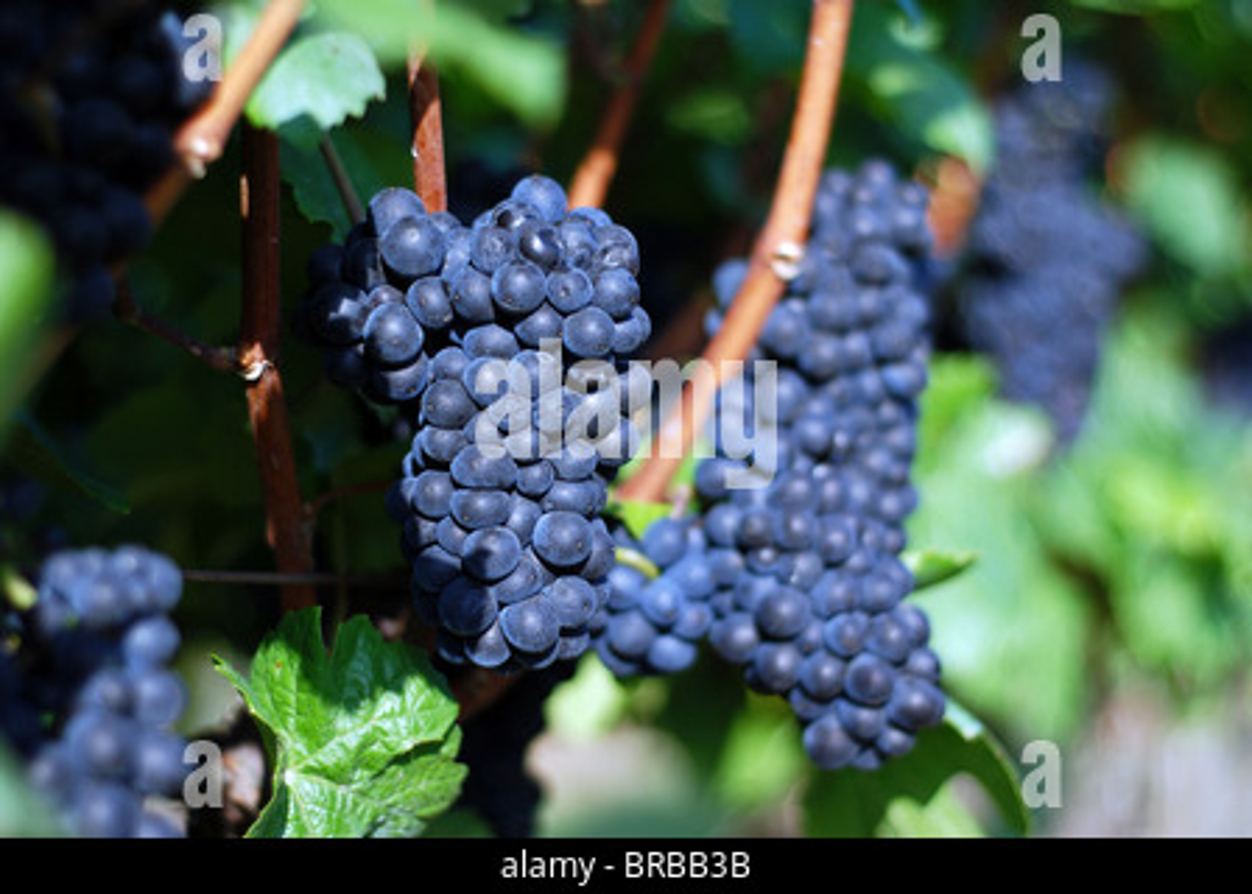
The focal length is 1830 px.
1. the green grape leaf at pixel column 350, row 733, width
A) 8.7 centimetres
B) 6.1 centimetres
B) 6.1 centimetres
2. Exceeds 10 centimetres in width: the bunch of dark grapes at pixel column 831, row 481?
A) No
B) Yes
A) No
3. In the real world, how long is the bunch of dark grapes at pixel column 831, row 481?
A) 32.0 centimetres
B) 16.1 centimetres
B) 16.1 centimetres
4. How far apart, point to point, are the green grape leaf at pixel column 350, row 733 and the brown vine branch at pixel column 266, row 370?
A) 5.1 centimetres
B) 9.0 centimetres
B) 9.0 centimetres
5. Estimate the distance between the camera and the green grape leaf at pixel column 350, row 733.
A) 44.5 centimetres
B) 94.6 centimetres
A) 44.5 centimetres
